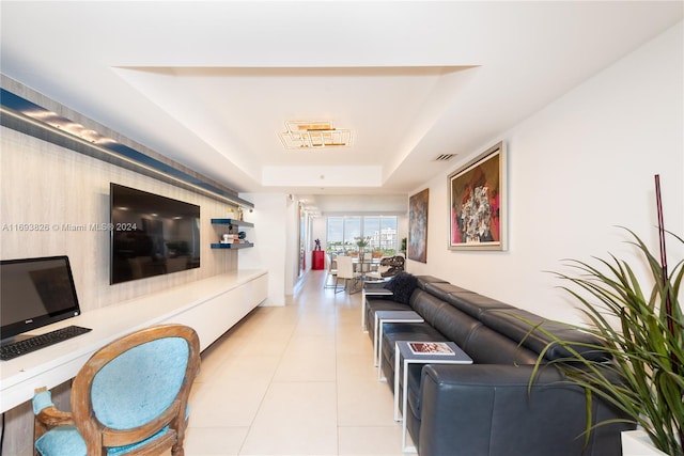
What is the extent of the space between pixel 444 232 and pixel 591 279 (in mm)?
2327

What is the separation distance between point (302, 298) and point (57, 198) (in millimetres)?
4978

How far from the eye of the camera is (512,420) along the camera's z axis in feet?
4.36

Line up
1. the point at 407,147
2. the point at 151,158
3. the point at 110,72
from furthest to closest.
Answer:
the point at 407,147 → the point at 151,158 → the point at 110,72

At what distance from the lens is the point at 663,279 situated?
1.06 metres

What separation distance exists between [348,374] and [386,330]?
618mm

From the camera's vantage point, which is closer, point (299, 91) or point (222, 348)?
point (299, 91)

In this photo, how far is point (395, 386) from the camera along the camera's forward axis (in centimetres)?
201

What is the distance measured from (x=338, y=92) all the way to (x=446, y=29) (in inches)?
54.2

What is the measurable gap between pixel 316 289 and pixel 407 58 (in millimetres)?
6581

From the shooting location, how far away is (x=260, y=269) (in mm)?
5480

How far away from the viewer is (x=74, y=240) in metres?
2.01

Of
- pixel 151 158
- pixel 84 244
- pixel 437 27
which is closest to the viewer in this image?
pixel 437 27

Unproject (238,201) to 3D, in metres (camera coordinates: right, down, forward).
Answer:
(-1.91, -0.49, 4.81)

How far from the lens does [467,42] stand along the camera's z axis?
1.34 meters

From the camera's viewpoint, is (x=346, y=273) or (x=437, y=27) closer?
(x=437, y=27)

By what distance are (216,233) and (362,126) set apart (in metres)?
3.06

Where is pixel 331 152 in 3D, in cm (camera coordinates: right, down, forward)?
(-16, -122, 418)

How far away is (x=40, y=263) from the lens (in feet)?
5.24

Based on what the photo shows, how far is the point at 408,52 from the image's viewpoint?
1437 millimetres

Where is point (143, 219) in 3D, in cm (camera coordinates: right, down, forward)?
(-194, -8, 255)

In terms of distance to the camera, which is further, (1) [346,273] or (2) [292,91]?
(1) [346,273]

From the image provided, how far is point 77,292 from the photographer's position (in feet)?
6.72
